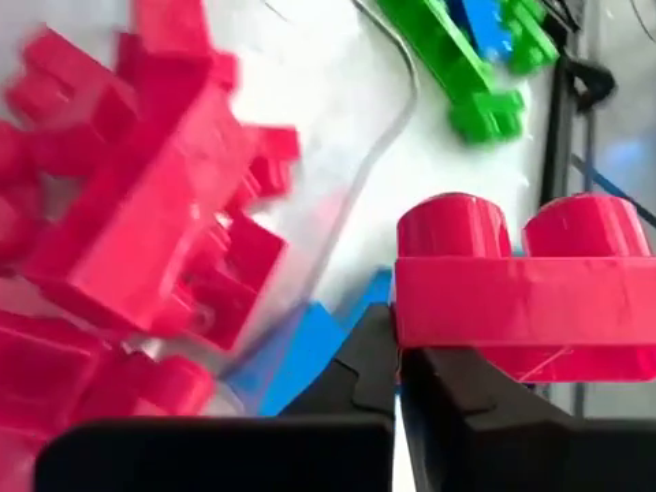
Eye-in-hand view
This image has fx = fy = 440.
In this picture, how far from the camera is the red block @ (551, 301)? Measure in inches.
3.2 in
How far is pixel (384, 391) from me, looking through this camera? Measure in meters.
0.061 m
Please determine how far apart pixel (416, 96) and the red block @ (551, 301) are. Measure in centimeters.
31.3 cm
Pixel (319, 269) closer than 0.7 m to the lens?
yes
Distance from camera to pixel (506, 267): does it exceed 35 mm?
yes
